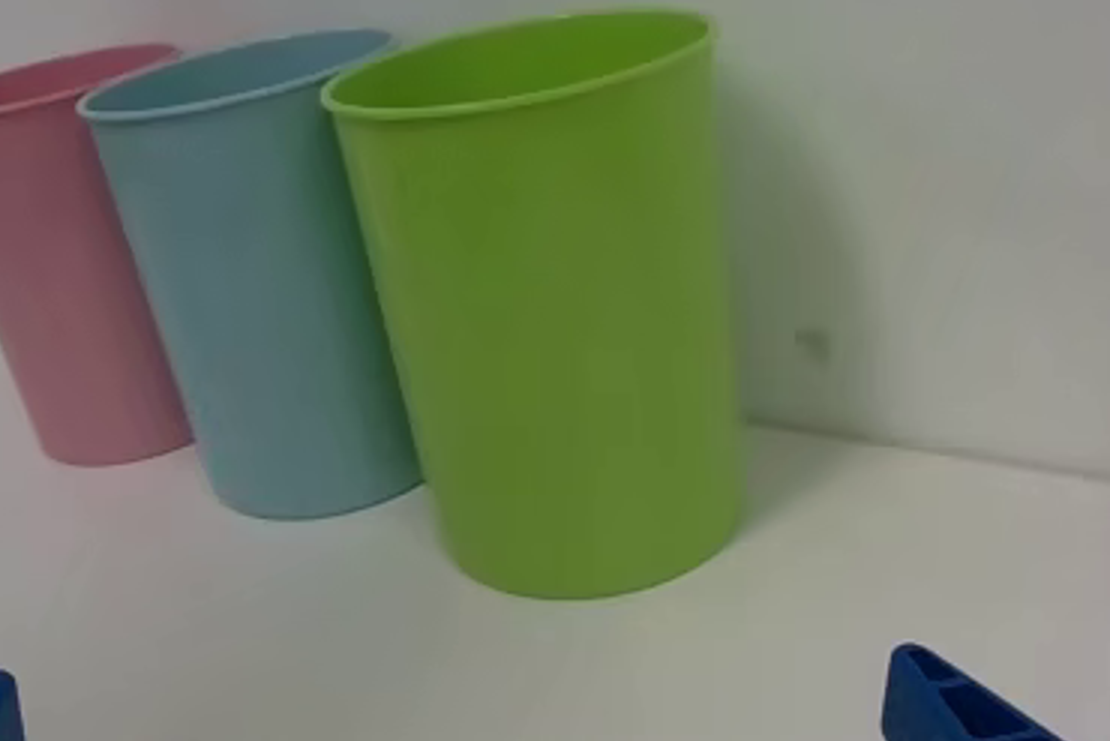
What length does the lime green bin at (547, 253) have? Use a full sentence.
The physical length of the lime green bin at (547, 253) comes to roughly 0.266 m.
Set the gripper width for the lime green bin at (547, 253): how wide is it? Use a full sentence.
Edge to edge, the lime green bin at (547, 253) spans 0.145 m.
Taking depth into account, what's the distance between the lime green bin at (547, 253) and the light blue bin at (235, 208)? Use a full sentence.
The distance separating the lime green bin at (547, 253) and the light blue bin at (235, 208) is roughly 0.165 m.
How far does the lime green bin at (547, 253) lie from the point of view of this shot? Use a full sentence.
Looking through the camera, the lime green bin at (547, 253) is about 0.447 m away.
The light blue bin at (235, 208) or the pink bin at (31, 208), which one's closer? Use a full sentence.
Looking at the pink bin at (31, 208) and the light blue bin at (235, 208), what sits nearer the lens is the light blue bin.
